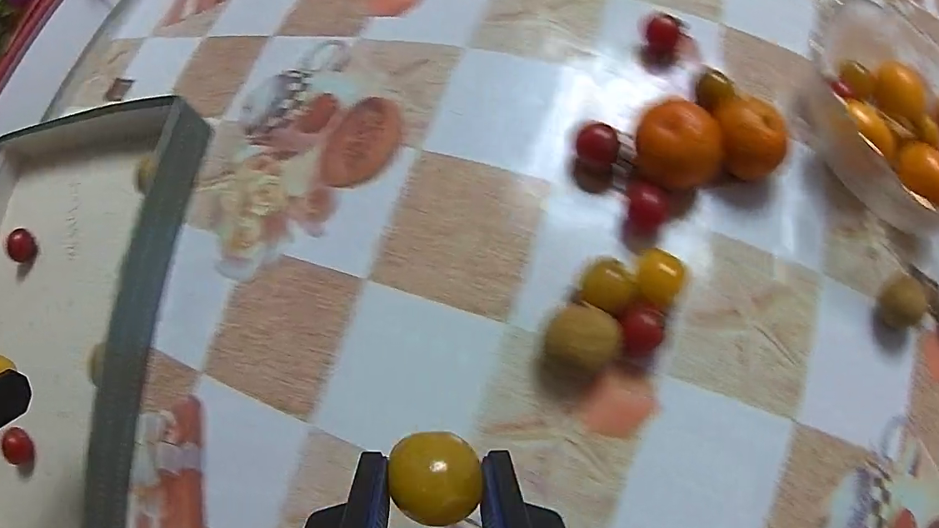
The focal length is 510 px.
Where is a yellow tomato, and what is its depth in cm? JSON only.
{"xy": [663, 273], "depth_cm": 17.4}
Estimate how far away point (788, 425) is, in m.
0.17
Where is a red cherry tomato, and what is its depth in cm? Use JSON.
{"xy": [641, 322], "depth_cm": 17.3}
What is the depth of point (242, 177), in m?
0.25
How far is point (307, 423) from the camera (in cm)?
21.1
